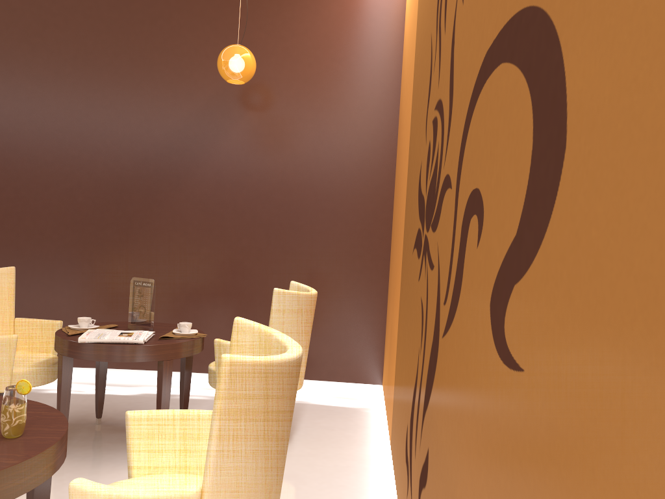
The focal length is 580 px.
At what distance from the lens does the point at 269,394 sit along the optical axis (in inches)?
59.6

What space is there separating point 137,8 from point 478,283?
4.79m

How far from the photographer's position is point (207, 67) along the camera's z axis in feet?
16.4

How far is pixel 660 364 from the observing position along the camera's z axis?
446 millimetres

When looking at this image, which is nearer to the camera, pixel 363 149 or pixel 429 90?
pixel 429 90

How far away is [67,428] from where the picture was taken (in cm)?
180

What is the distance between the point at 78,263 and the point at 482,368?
15.0 ft

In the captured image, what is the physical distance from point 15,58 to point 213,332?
2838 mm

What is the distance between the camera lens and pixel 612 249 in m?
0.55

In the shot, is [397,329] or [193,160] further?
[193,160]

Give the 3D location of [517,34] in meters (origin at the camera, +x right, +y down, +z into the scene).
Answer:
(0.31, -0.36, 0.96)

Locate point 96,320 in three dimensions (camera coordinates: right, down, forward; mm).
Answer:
(-2037, 614, 4970)

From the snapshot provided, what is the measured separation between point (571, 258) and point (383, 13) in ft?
15.7

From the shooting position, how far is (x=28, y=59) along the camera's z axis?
4.85m

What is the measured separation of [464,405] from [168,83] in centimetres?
449

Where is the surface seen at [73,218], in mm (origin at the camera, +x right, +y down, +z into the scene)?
(-2216, -264, 4932)

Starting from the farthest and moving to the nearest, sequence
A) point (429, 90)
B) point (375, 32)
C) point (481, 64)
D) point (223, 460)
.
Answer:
point (375, 32)
point (429, 90)
point (223, 460)
point (481, 64)

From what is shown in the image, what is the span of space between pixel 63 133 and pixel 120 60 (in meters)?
0.79

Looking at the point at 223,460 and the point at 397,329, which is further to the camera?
the point at 397,329

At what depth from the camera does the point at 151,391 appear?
186 inches

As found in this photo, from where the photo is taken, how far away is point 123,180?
16.3ft

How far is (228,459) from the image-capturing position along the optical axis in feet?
4.76

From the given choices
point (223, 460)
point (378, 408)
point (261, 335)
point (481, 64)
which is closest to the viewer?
point (481, 64)
